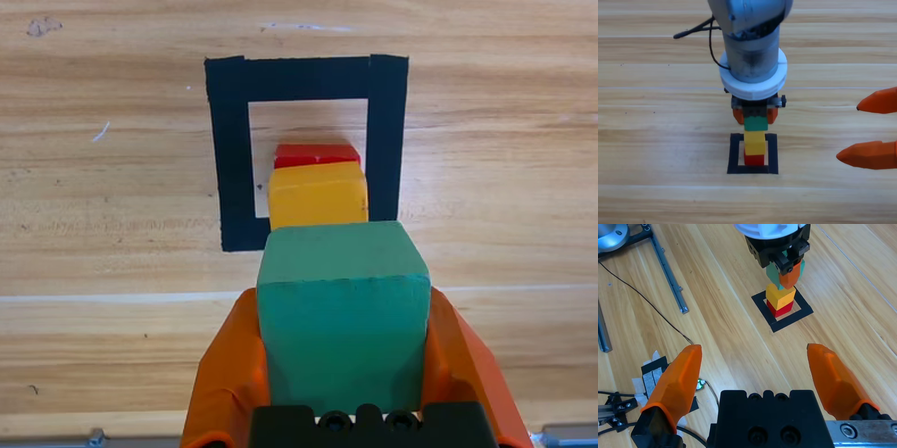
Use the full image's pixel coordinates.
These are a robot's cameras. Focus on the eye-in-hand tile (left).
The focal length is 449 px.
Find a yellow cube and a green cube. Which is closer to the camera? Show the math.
Yellow cube: at (317, 195), depth ≈ 17.4 cm
Green cube: at (343, 313), depth ≈ 10.7 cm
Depths: 10.7 < 17.4
Closer: green cube
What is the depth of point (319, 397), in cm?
11.8
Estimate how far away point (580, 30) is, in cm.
22.1
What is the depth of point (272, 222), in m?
0.18
